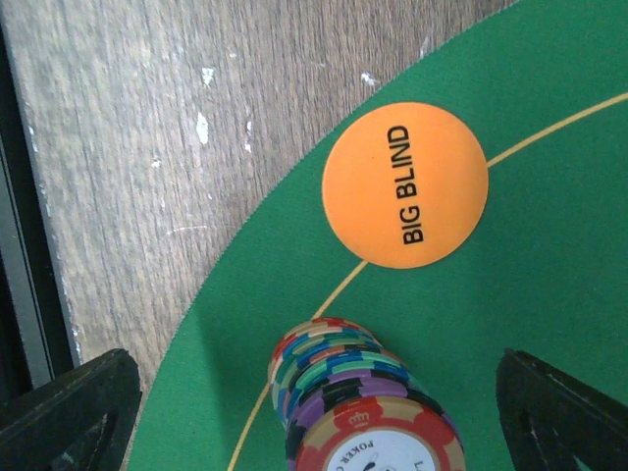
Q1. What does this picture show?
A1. A tall stack of colourful poker chips stands between two dark gripper fingers on a green mat, near an orange disc marked "BIG BLIND", with a worn wooden surface beside the mat.

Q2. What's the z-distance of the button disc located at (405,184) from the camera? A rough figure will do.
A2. About 0.11 m.

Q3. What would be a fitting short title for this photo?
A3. Poker chips and big blind button

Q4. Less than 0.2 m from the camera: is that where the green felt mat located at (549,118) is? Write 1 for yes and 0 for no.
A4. 1

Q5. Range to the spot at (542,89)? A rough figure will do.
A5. About 0.11 m.

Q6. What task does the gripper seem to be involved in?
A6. It seems to be handling or stacking poker chips.

